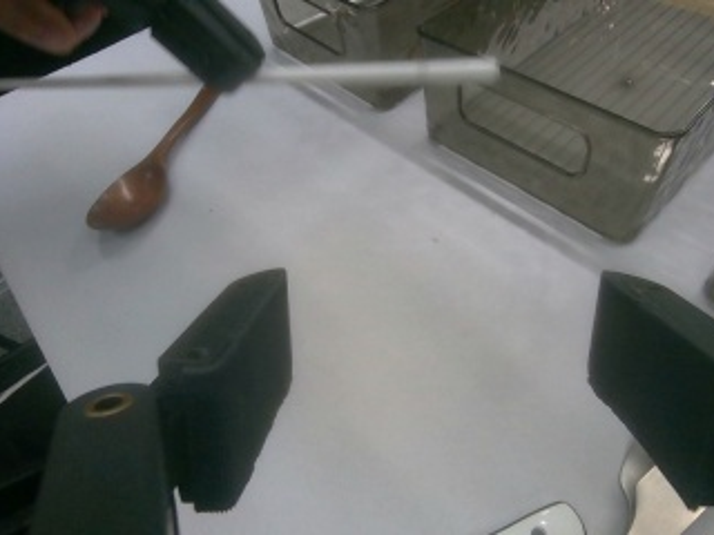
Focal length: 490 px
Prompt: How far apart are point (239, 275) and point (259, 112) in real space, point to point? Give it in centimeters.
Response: 15.1 centimeters

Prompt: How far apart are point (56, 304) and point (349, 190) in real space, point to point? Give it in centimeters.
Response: 18.8 centimeters

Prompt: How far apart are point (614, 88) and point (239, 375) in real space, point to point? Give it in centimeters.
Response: 34.7 centimeters

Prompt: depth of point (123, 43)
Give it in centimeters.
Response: 47.6 centimeters

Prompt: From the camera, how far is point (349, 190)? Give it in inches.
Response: 12.3 inches

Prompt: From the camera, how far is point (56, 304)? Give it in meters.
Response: 0.302 meters

